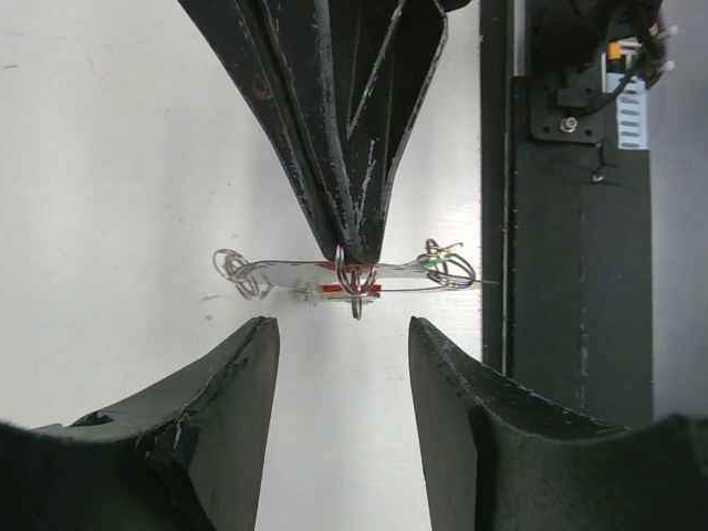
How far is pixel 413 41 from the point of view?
0.487 ft

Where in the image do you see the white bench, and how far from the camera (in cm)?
[39, 167], 40.1 cm

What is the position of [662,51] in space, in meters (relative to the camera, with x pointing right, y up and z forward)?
(0.236, 0.164, 0.370)

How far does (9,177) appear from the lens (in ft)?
1.30

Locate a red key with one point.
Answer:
(347, 291)

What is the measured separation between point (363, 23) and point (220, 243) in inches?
11.93

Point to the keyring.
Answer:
(242, 273)

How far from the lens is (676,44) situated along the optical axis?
0.46 metres

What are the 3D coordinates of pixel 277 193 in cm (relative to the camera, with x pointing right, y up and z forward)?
(-6.6, 6.2, 41.5)

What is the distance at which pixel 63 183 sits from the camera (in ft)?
1.32

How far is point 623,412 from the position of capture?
1.378ft

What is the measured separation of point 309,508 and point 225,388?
1.149ft

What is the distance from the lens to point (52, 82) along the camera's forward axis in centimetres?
40.9

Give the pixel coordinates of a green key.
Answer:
(438, 261)

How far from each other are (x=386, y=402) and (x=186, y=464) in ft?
1.16

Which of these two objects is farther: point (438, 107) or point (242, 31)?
point (438, 107)

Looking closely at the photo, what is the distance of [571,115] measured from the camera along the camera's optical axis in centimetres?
43.8

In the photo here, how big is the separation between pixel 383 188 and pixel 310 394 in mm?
287

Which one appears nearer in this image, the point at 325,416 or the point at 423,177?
the point at 325,416

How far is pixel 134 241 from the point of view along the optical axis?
0.40 metres

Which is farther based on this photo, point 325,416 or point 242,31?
point 325,416
